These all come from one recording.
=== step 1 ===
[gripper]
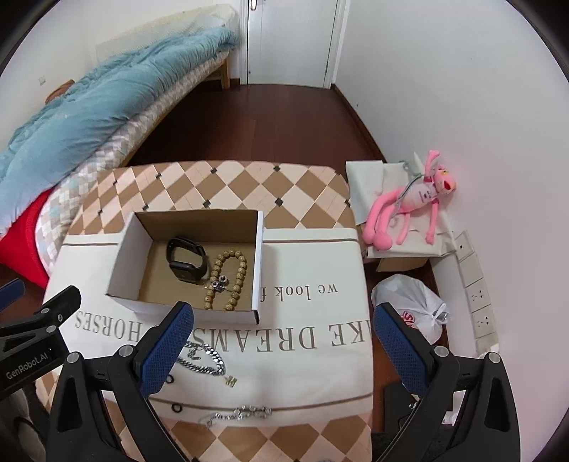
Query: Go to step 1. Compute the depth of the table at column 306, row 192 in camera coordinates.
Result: 14.8 inches
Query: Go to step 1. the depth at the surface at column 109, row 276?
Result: 7.6 inches
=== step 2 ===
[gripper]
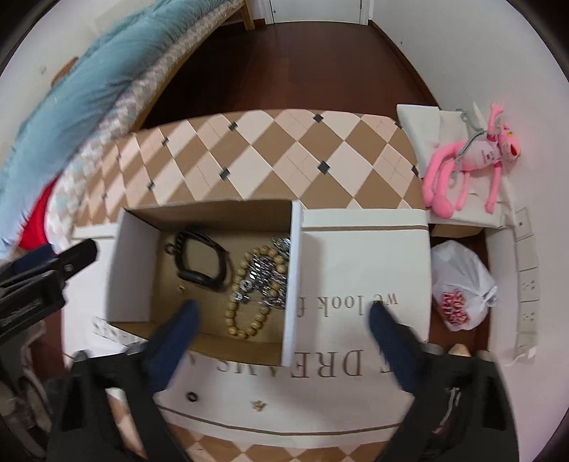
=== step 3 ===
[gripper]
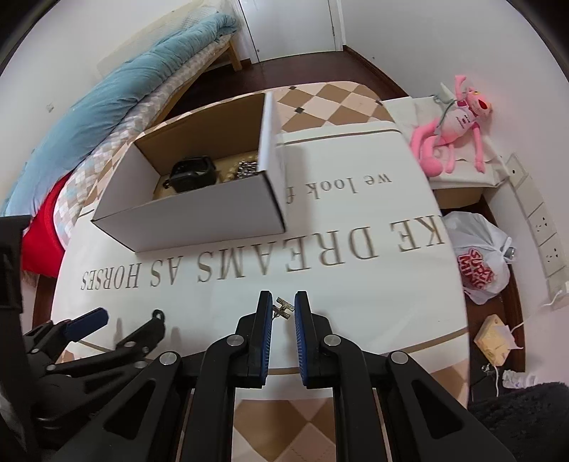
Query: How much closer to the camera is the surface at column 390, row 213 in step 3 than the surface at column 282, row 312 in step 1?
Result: 3.7 inches
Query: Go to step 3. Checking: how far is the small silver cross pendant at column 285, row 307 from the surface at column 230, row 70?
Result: 96.7 inches
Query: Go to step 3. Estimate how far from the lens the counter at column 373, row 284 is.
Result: 5.9 inches
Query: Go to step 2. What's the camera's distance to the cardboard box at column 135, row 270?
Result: 7.9 inches
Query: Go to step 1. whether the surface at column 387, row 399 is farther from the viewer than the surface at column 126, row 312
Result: Yep
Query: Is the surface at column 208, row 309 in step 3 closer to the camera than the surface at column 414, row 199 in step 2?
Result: Yep
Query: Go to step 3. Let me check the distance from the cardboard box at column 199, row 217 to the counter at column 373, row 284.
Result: 5.4 inches
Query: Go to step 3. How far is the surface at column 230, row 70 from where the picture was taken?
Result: 66.9 inches
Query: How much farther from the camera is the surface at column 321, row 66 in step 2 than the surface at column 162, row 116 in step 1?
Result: 9.6 inches
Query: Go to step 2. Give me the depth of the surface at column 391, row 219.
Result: 8.6 inches
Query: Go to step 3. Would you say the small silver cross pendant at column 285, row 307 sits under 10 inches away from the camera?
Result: Yep
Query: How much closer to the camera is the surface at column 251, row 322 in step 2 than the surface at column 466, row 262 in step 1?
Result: 12.8 inches
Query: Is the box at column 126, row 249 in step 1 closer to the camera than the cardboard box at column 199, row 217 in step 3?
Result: Nope
